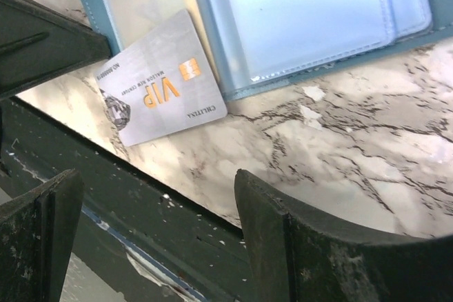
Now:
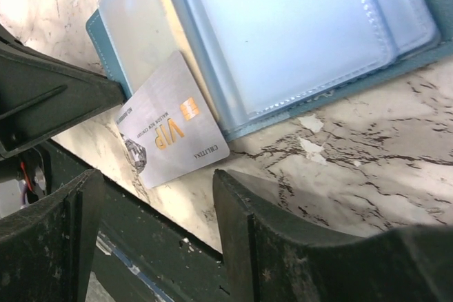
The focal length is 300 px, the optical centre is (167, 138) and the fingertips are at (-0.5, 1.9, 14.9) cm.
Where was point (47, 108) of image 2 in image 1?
[25, 56]
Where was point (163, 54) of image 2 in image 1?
[166, 11]
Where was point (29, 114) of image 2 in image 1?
[2, 61]
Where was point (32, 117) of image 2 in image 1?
[5, 64]
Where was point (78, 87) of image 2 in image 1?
[61, 36]
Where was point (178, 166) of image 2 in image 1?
[168, 125]
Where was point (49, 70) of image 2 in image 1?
[30, 14]
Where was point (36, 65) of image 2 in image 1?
[15, 6]
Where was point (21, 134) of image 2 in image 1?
out of view
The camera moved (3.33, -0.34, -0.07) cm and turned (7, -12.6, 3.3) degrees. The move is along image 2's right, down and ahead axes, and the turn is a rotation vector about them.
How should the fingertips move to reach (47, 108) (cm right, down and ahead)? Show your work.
Match in image 1: (25, 56)
Lens distortion: small
With the camera's turn undone = (25, 56) rotated by (-7, 12.6, -3.3) degrees = (99, 105)
Disparity in x = 99 − 47 = 52 px
Pixels from centre = 99 − 167 = -68 px
Depth = (focal length × move right − pixels from centre × move ahead) ÷ disparity = (300 × 3.33 − (-68) × (-0.07)) ÷ 52 = (999 − 4.76) ÷ 52 = 994.24 ÷ 52 = 19.1 cm
Right of the camera = (x − centre x) × depth ÷ focal length = (47 − 167) × 19.1 ÷ 300 = -7.6 cm
Down from the camera = (y − centre y) × depth ÷ focal length = (108 − 138) × 19.1 ÷ 300 = -1.9 cm
From the fingertips = (right, down, depth) − fingertips = (-7.6, -1.9, 19.1) − (-0.5, 1.9, 14.9) = (-7.1, -3.8, 4.2) cm
Between the fingers? no
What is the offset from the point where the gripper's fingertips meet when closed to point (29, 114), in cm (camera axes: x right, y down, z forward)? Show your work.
Match in image 1: (2, 61)
Lens distortion: small
With the camera's turn undone = (2, 61) rotated by (-7, 12.6, -3.3) degrees = (80, 111)
Disparity in x = 80 − 29 = 51 px
Pixels from centre = 80 − 167 = -87 px
Depth = (focal length × move right − pixels from centre × move ahead) ÷ disparity = (300 × 3.33 − (-87) × (-0.07)) ÷ 51 = (999 − 6.09) ÷ 51 = 992.91 ÷ 51 = 19.5 cm
Right of the camera = (x − centre x) × depth ÷ focal length = (29 − 167) × 19.5 ÷ 300 = -9.0 cm
Down from the camera = (y − centre y) × depth ÷ focal length = (114 − 138) × 19.5 ÷ 300 = -1.6 cm
From the fingertips = (right, down, depth) − fingertips = (-9.0, -1.6, 19.5) − (-0.5, 1.9, 14.9) = (-8.5, -3.5, 4.6) cm
Between the fingers? no
